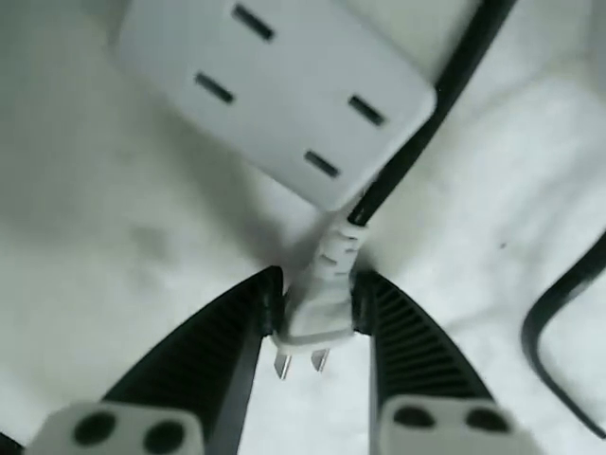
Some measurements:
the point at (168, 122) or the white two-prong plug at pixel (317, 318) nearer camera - The point at (168, 122).
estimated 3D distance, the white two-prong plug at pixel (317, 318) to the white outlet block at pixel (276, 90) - 0.065 m.
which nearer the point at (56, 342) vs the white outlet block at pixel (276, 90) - The white outlet block at pixel (276, 90).
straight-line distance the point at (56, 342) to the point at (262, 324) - 0.082 m.
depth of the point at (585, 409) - 0.139 m.
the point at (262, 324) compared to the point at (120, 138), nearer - The point at (120, 138).
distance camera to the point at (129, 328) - 0.137 m.
